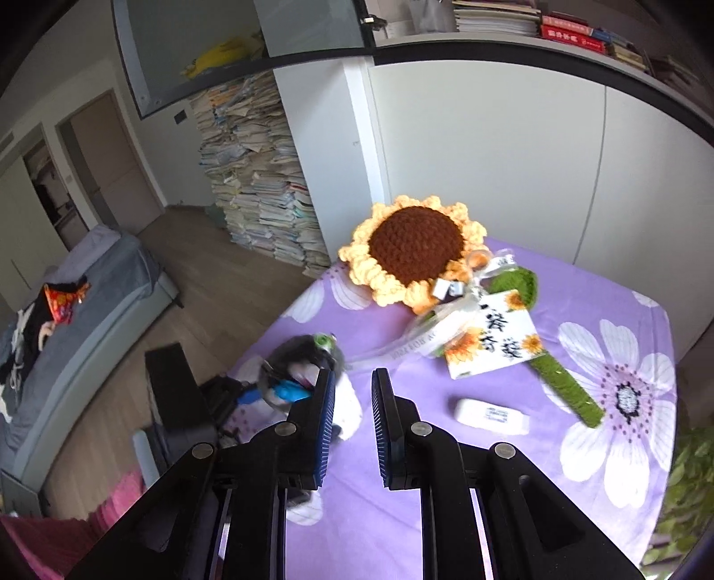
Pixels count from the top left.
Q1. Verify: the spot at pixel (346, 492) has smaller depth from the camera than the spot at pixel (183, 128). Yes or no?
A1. yes

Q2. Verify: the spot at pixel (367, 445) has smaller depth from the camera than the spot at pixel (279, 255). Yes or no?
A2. yes

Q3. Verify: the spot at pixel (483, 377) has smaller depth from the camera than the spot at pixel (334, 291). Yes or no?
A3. yes

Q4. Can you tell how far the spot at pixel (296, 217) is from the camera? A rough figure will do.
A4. roughly 1.08 metres

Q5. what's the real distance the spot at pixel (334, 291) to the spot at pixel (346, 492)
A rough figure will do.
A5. roughly 0.28 metres

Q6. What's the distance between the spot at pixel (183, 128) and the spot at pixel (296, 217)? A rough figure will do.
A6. roughly 1.67 metres

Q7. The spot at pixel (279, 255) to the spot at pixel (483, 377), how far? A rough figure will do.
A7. roughly 1.28 metres

